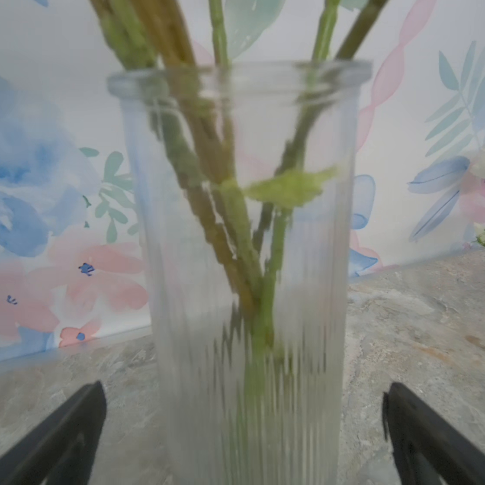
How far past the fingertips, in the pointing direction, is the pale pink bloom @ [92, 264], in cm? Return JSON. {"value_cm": 16.9}
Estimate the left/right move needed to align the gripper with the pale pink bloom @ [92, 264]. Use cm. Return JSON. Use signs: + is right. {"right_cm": -13.6}
